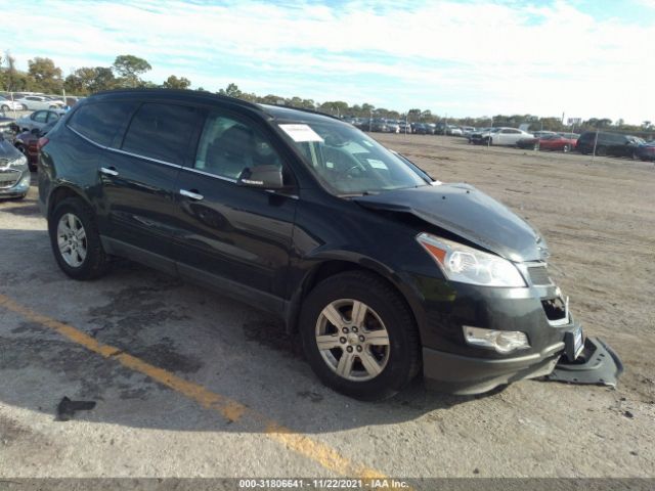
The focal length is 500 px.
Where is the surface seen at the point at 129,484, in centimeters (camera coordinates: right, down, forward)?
(-94, 114, 239)

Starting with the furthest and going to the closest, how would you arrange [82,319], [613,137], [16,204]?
[613,137]
[16,204]
[82,319]

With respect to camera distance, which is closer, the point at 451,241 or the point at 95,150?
the point at 451,241

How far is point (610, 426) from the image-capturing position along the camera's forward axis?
308cm

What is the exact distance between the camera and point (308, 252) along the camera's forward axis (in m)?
3.23

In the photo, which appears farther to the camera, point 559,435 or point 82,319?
point 82,319

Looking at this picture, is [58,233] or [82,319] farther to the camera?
[58,233]

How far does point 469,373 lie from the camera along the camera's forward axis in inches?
111

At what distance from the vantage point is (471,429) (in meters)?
2.98

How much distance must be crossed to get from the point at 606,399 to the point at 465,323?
142 cm

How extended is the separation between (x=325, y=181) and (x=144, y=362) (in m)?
1.78

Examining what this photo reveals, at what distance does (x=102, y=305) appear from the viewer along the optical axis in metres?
4.39

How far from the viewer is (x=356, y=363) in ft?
10.5

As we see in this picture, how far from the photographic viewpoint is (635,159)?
33.5m

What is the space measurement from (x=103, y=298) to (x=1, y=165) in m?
5.49

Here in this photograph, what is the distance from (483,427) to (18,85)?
75.7 metres

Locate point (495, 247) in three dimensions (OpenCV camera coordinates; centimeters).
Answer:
(100, 1, 297)

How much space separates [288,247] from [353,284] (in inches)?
22.1

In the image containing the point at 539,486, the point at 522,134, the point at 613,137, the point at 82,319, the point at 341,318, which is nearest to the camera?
the point at 539,486

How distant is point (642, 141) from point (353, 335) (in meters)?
39.9

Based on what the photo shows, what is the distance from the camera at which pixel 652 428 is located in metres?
3.08

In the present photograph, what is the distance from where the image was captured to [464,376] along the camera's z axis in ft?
9.27

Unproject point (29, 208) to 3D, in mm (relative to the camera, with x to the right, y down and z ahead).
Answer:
(-4933, -618, 8273)
